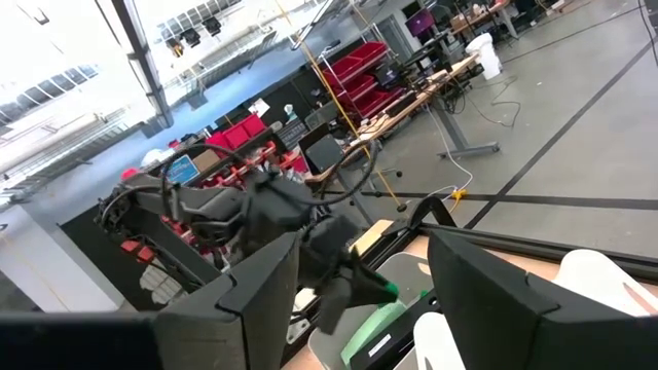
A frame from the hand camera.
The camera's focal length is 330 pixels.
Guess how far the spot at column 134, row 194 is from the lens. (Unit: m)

~0.488 m.

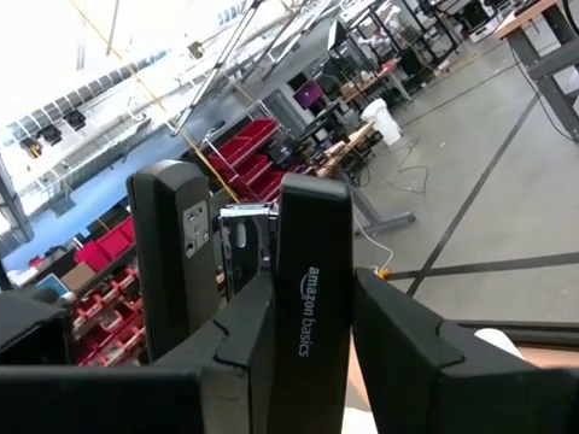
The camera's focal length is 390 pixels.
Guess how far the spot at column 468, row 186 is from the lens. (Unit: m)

~3.014 m.

